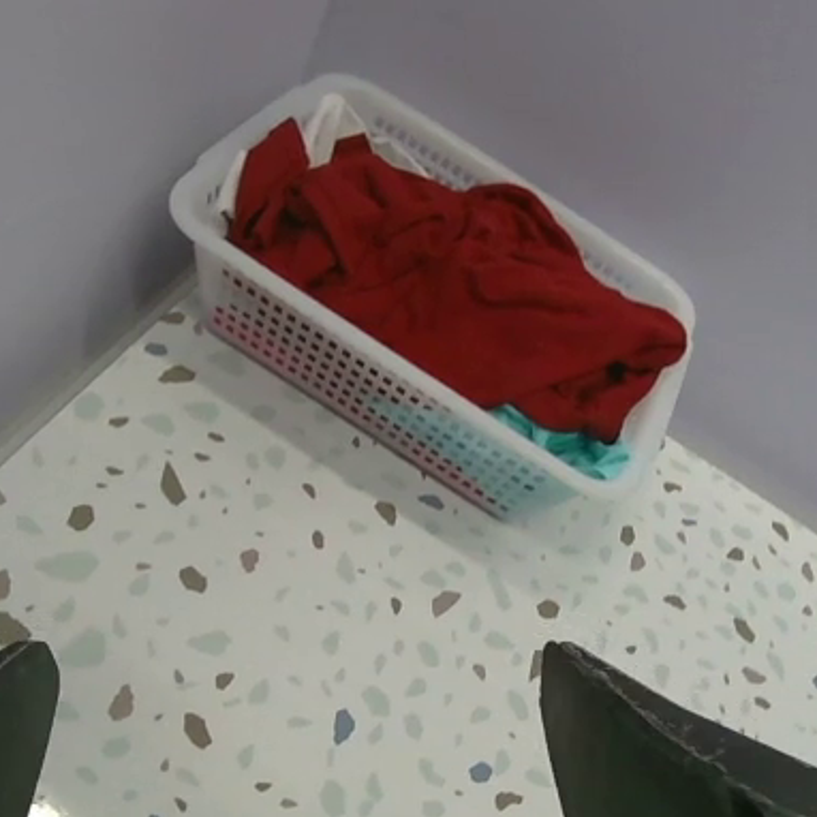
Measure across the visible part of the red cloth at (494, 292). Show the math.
Real size ≈ 30.9 cm
Endpoints: (264, 140), (646, 393)
Apparent size = √((646 − 264)² + (393 − 140)²) = 458 px
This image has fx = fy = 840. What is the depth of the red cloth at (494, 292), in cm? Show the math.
Distance = focal length × real size ÷ apparent size = 840 × 30.9 ÷ 458 = 56.7 cm
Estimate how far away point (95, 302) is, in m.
0.562
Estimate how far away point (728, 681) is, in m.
0.599
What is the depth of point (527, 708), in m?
0.530
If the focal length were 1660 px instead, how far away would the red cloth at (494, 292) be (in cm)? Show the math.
Distance = focal length × real size ÷ apparent size = 1660 × 30.9 ÷ 458 = 112.0 cm
